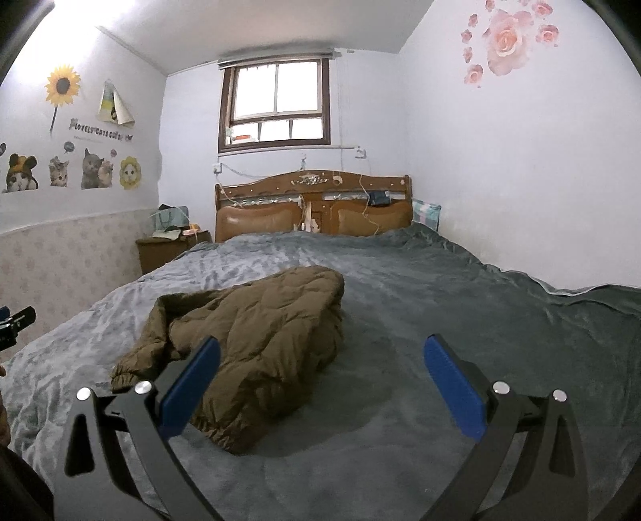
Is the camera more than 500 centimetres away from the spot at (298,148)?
no
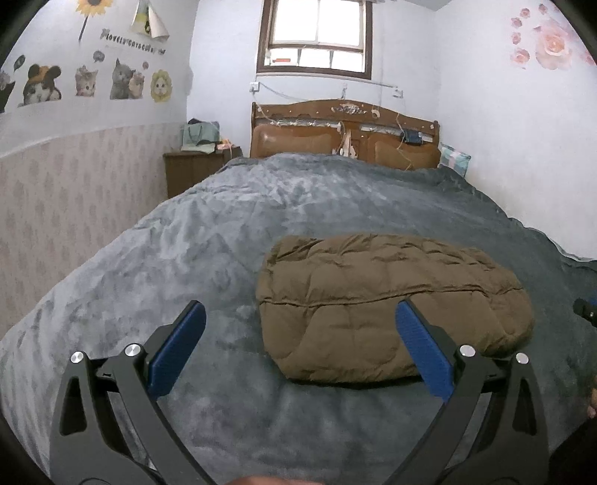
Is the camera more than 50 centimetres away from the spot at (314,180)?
yes
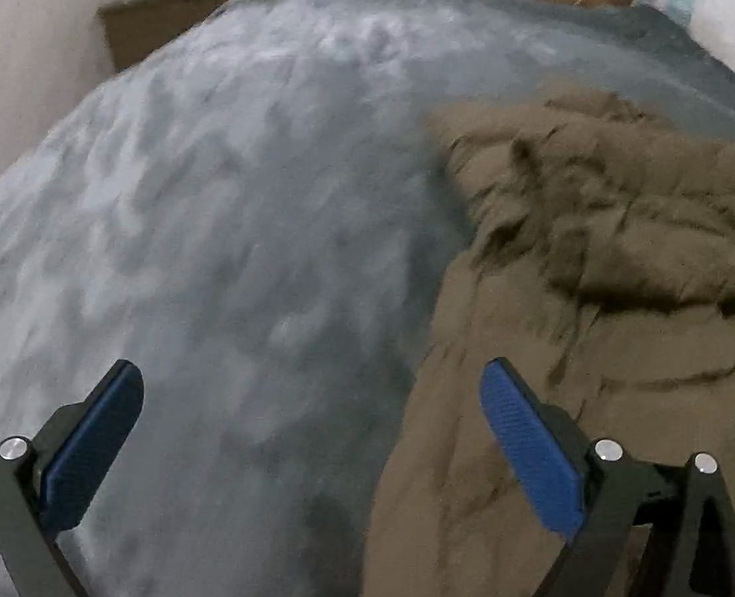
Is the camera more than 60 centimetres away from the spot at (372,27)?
yes
